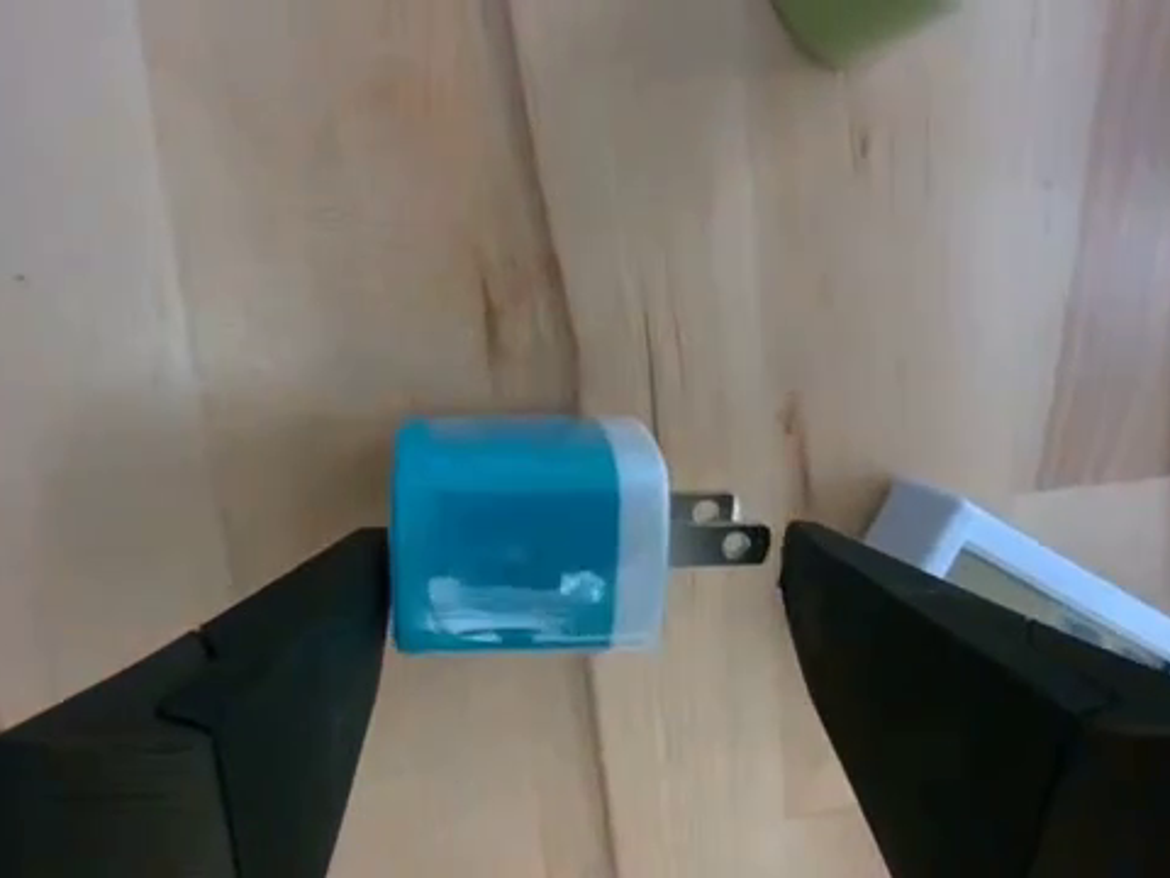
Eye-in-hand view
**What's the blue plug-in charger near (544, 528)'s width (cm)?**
3.0 cm.

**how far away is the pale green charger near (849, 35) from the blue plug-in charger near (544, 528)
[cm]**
8.5 cm.

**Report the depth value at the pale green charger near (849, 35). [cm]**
11.6 cm.

